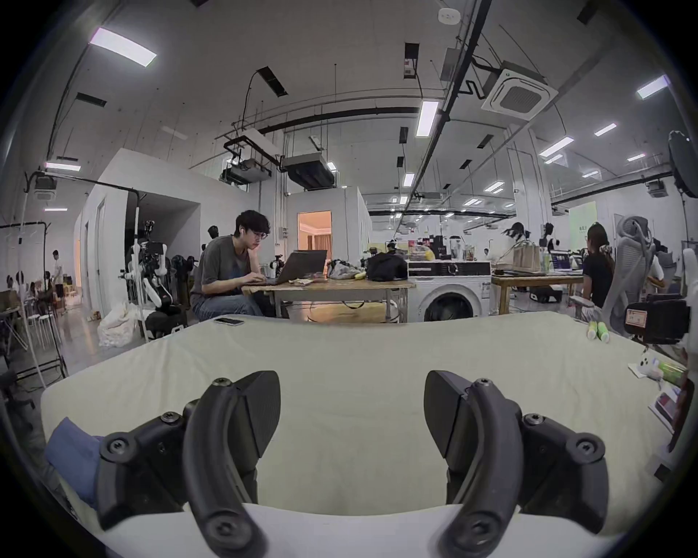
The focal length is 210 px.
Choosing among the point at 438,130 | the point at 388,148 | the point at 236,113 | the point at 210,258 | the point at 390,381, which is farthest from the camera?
the point at 388,148

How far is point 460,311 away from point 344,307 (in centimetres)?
96.7

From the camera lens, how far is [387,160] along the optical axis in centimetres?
700.2

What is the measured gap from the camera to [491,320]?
861 mm

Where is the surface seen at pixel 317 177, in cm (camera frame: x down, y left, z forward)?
(-286.1, 90.1, 531.9)

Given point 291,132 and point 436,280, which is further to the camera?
point 291,132

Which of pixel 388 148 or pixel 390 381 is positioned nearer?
pixel 390 381

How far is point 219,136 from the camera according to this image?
3743mm

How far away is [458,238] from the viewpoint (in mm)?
1365

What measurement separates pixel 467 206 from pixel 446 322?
8.41m

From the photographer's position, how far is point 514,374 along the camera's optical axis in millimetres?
391

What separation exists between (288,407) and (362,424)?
15.5 centimetres

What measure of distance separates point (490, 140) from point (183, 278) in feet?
33.41

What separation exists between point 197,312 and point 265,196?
5.51 m

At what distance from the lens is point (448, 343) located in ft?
2.17

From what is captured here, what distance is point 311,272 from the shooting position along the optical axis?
4.844 feet

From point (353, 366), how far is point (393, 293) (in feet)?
2.58

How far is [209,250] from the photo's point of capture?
3.815 ft

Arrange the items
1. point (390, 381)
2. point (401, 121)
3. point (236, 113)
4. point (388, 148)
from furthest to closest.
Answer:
point (388, 148)
point (401, 121)
point (236, 113)
point (390, 381)

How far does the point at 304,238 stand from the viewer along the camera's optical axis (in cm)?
673.6

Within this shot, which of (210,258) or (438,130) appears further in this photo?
(438,130)

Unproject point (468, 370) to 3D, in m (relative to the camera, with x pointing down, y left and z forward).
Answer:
(0.244, -0.321, 0.467)

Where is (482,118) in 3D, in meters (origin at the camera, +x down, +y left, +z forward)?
(-4.917, -4.059, 4.153)
